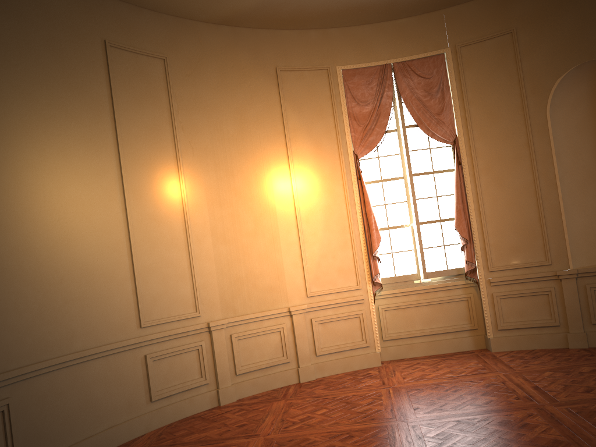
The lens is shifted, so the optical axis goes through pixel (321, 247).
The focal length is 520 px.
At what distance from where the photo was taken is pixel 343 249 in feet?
20.9

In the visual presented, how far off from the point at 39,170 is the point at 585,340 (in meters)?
5.73

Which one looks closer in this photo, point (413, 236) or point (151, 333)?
point (151, 333)

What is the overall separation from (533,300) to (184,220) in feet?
13.4

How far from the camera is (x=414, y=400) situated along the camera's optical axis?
15.4 feet

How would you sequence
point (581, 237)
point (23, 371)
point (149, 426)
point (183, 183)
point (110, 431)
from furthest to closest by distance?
point (581, 237) → point (183, 183) → point (149, 426) → point (110, 431) → point (23, 371)

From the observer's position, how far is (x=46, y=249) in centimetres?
418

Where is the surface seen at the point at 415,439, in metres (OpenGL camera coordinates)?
(0.67, -1.38, -3.69)

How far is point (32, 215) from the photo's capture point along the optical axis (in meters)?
4.09

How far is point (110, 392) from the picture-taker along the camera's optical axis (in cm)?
457

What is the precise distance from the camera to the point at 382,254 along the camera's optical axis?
6.65 meters

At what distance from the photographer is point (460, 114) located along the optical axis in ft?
20.8

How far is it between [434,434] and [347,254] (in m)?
2.96

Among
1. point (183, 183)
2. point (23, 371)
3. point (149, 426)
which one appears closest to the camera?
point (23, 371)

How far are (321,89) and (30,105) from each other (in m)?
3.34

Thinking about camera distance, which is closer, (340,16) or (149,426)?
(149,426)

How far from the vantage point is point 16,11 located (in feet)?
13.9

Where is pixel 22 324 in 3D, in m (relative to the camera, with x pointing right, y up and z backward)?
(-2.24, -0.58, -3.86)

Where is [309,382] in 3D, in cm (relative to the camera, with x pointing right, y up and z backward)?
(-14, -156, -596)

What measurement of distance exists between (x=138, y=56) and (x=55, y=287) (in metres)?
2.56

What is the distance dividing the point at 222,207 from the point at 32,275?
221cm

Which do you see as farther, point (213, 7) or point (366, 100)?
point (366, 100)

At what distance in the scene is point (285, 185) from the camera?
6.21 metres
